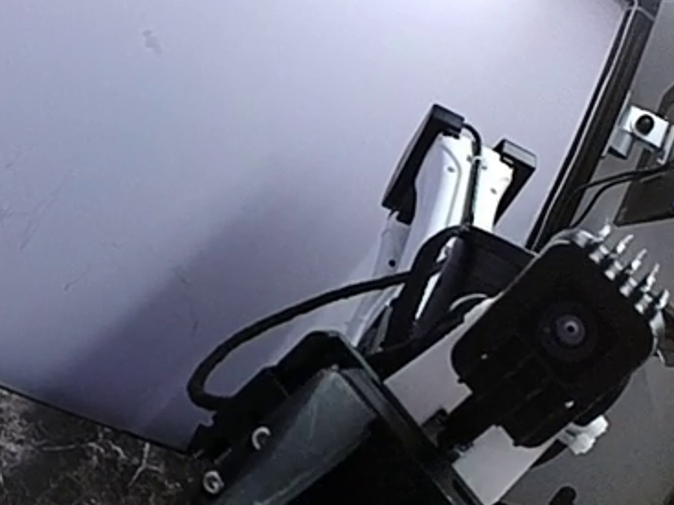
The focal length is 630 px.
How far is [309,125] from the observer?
26.19 inches

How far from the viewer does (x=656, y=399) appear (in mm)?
1170

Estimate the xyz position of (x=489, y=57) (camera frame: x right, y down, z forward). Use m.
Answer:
(0.181, -0.222, 0.694)

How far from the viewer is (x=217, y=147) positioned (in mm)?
647

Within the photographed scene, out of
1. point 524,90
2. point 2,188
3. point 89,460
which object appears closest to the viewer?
point 89,460

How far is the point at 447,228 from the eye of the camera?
37.7 cm

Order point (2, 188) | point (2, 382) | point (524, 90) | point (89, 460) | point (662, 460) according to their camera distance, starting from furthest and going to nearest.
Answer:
point (662, 460)
point (524, 90)
point (2, 382)
point (2, 188)
point (89, 460)

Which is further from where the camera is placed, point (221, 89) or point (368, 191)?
point (368, 191)

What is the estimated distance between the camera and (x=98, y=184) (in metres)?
0.63

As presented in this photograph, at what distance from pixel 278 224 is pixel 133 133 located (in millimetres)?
185

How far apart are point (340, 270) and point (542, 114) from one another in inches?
12.21

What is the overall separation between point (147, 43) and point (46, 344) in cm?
35.4

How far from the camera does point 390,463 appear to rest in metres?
0.17

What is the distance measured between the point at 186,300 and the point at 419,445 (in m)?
0.54

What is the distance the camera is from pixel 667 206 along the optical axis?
608 mm

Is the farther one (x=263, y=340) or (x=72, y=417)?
(x=263, y=340)

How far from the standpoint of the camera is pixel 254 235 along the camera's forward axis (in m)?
0.68

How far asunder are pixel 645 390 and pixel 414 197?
3.007ft

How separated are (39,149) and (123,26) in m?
0.16

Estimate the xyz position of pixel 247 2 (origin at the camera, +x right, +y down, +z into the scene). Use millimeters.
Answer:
(-86, -259, 615)

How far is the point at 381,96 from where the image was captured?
676mm

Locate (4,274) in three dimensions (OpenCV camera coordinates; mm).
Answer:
(-362, 23, 623)

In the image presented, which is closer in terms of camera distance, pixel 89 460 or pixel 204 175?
pixel 89 460
